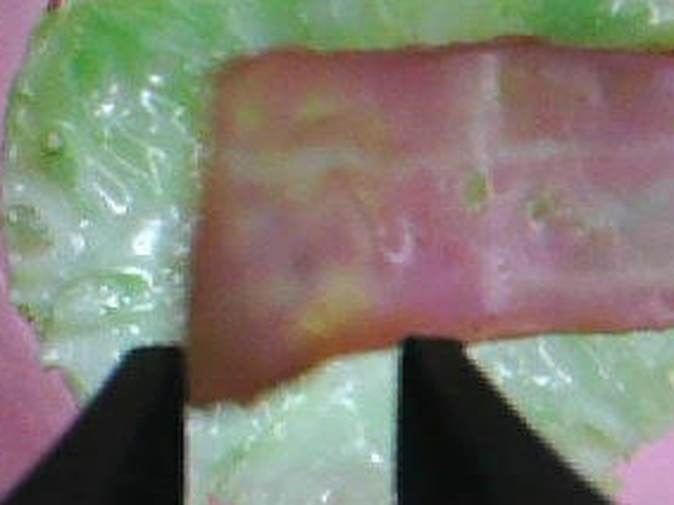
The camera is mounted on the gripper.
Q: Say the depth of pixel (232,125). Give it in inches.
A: The camera is 6.7 in from pixel (232,125).
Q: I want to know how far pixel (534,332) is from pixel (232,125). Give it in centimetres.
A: I get 5.5 cm.
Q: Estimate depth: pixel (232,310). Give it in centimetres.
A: Roughly 17.1 cm from the viewpoint.
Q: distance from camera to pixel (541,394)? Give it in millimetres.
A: That's 192 mm.
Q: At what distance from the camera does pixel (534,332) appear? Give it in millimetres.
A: That's 179 mm.
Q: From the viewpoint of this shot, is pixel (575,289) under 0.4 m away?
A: Yes.
